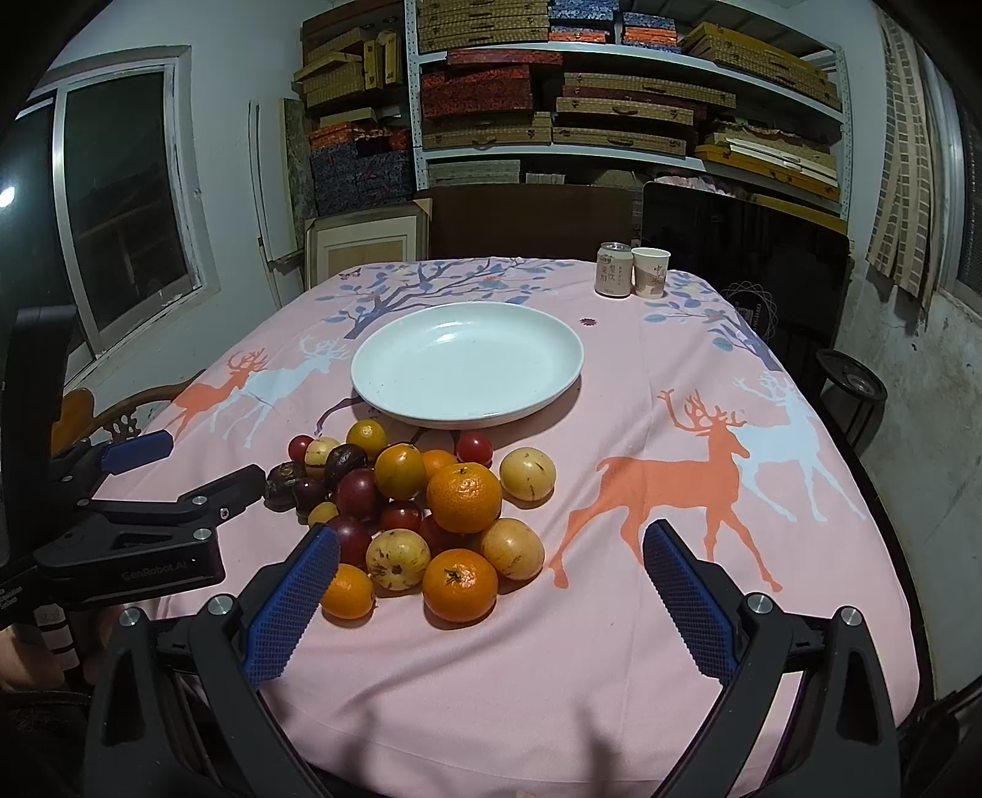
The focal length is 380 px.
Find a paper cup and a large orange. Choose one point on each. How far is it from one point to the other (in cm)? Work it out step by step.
Paper cup: at (651, 272), depth ≈ 58.6 cm
Large orange: at (464, 496), depth ≈ 21.6 cm
Gap in the image plane ≈ 41.9 cm
Depth gap = 58.6 - 21.6 = 37.0 cm
Straight-line distance = √(gap in the image plane² + depth gap²) = √(41.9² + 37.0²) = 55.9 cm
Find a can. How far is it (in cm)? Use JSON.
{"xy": [614, 270], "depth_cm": 59.2}
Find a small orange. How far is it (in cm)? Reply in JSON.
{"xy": [348, 592], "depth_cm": 19.5}
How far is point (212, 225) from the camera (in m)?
1.050
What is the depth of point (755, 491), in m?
0.264
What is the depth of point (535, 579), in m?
0.225
